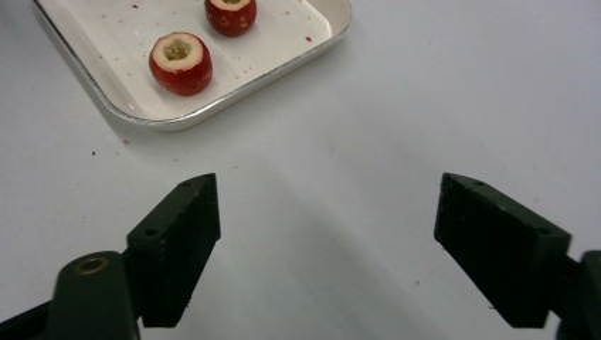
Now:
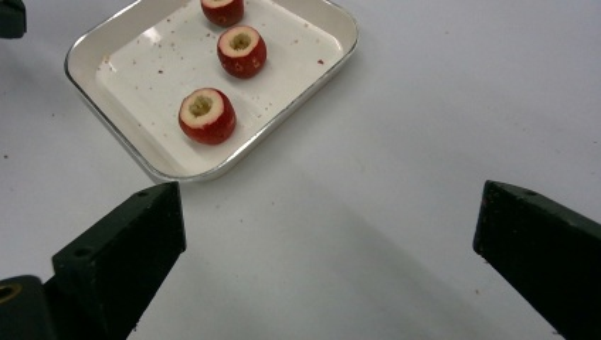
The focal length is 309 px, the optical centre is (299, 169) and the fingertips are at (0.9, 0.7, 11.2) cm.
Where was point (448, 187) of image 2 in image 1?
[407, 184]
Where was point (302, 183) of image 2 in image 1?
[269, 153]
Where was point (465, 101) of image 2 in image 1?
[435, 108]
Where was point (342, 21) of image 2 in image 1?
[336, 5]
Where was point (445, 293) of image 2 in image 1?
[389, 281]
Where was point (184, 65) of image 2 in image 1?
[164, 7]
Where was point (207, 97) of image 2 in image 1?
[185, 42]
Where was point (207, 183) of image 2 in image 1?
[168, 134]
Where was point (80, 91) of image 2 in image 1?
[34, 2]
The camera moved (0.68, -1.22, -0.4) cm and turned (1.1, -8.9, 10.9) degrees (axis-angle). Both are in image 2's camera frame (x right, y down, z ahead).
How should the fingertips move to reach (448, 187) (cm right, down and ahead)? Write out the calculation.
Same point in image 1: (407, 184)
Lens distortion: small
With the camera's turn undone = (407, 184) rotated by (-1.1, 8.9, -10.9) degrees = (466, 164)
Parallax in y = 164 − 187 = -23 px
Pixels from centre = 164 − 169 = -5 px
Depth = (focal length × move down − pixels from centre × move ahead) ÷ parallax = (309 × (-1.22) − (-5) × (-0.4)) ÷ (-23) = (-376.98 − 2) ÷ (-23) = -378.98 ÷ (-23) = 16.5 cm
Right of the camera = (x − centre x) × depth ÷ focal length = (448 − 299) × 16.5 ÷ 309 = 8.0 cm
Down from the camera = (y − centre y) × depth ÷ focal length = (187 − 169) × 16.5 ÷ 309 = 1.0 cm
From the fingertips = (right, down, depth) − fingertips = (8.0, 1.0, 16.5) − (0.9, 0.7, 11.2) = (7.1, 0.3, 5.3) cm
Would the fingertips close on that exact spot? no
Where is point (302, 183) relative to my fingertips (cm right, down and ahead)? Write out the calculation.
Same point in image 1: (269, 153)
Lens distortion: small
With the camera's turn undone = (269, 153) rotated by (-1.1, 8.9, -10.9) degrees = (315, 160)
Parallax in y = 160 − 183 = -23 px
Pixels from centre = 160 − 169 = -9 px
Depth = (focal length × move down − pixels from centre × move ahead) ÷ parallax = (309 × (-1.22) − (-9) × (-0.4)) ÷ (-23) = (-376.98 − 3.6) ÷ (-23) = -380.58 ÷ (-23) = 16.5 cm
Right of the camera = (x − centre x) × depth ÷ focal length = (302 − 299) × 16.5 ÷ 309 = 0.2 cm
Down from the camera = (y − centre y) × depth ÷ focal length = (183 − 169) × 16.5 ÷ 309 = 0.7 cm
From the fingertips = (right, down, depth) − fingertips = (0.2, 0.7, 16.5) − (0.9, 0.7, 11.2) = (-0.7, 0.0, 5.3) cm
Would the fingertips close on that exact spot? no
